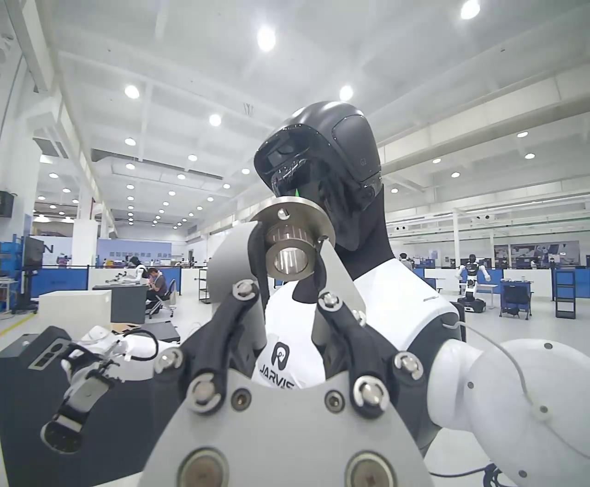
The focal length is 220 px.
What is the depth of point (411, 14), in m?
3.10
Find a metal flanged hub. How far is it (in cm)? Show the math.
Location: (293, 222)
Opposite edges: (282, 196), (308, 274)
Size in pixels = √((308 − 282)² + (274 − 196)²) = 82 px
True size ≈ 5.0 cm
Depth = focal length × true size / size in pixels = 220 × 5.0 / 82 = 13.4 cm
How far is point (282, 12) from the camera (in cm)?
319.1
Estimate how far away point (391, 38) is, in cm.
348.5
